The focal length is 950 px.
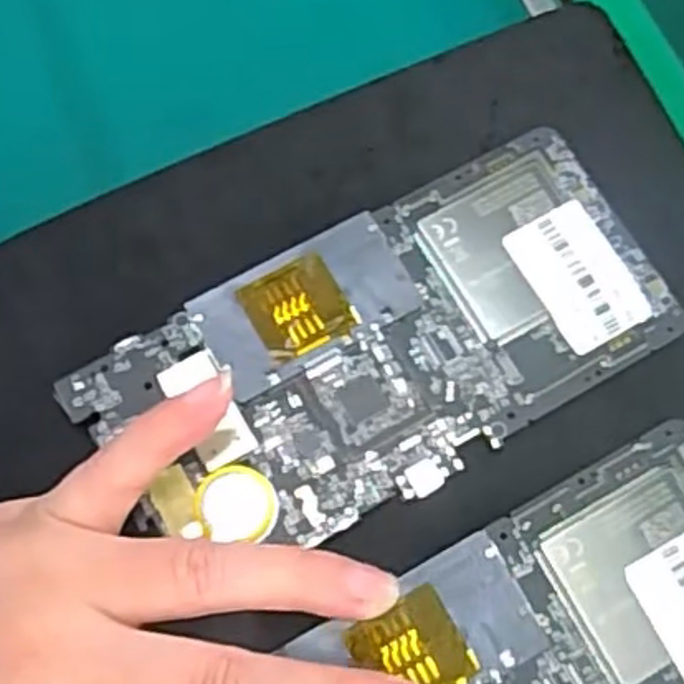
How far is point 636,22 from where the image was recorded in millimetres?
322

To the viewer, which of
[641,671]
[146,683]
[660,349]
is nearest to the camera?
[146,683]

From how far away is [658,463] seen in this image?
24.0cm

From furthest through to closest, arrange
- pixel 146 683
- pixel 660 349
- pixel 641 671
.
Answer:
pixel 660 349
pixel 641 671
pixel 146 683

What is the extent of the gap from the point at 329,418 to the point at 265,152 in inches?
3.26

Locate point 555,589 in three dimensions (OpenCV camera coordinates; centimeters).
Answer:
(5.3, 6.2, 23.5)

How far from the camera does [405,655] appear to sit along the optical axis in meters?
0.23

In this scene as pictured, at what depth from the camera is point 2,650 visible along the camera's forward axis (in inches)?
8.08

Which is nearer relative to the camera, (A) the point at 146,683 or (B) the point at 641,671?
(A) the point at 146,683

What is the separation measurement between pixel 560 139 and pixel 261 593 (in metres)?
0.15

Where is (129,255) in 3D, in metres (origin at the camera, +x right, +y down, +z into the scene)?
(-0.060, -0.025, 0.272)

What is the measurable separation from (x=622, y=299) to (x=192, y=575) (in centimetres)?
13.6

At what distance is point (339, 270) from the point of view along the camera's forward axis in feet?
0.85

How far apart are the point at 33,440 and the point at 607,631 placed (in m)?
0.16

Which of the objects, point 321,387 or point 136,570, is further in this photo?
point 321,387

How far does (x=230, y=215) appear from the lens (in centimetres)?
27.5

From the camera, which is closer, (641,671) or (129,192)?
(641,671)

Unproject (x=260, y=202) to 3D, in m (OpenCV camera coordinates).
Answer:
(-0.023, -0.040, 0.275)

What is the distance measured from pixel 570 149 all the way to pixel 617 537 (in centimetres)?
11.1

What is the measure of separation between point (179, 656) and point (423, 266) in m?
0.12

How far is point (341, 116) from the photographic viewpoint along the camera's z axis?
0.923 feet

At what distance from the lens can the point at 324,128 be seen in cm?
28.1

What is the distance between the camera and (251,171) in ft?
0.91
